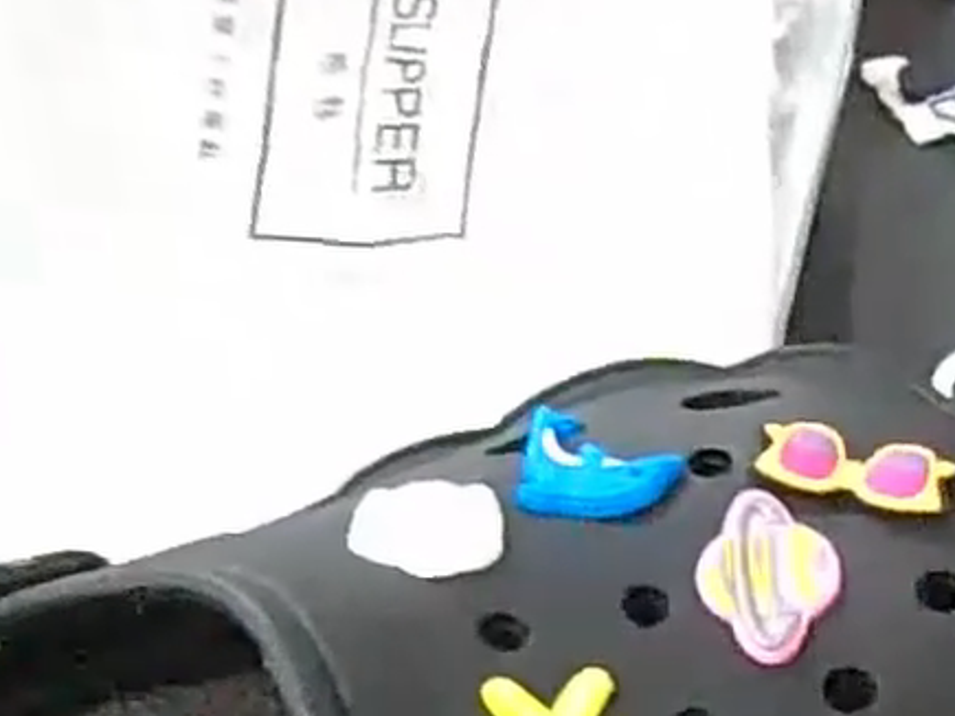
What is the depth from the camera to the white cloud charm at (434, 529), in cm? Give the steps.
Edges: (346, 531), (504, 531)
Real span across the line of sight ≈ 2.5 cm
Span in pixels = 504 - 346 = 158 px
Focal length ≈ 1470 px
Depth = focal length · real span / span in pixels = 1470 · 2.5 / 158 = 23.3 cm
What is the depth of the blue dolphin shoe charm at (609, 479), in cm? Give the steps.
Edges: (525, 425), (683, 483)
Real span across the line of sight ≈ 2.8 cm
Span in pixels = √((683 - 525)² + (483 - 425)²) = 168 px
Depth = focal length · real span / span in pixels = 1470 · 2.8 / 168 = 24.5 cm
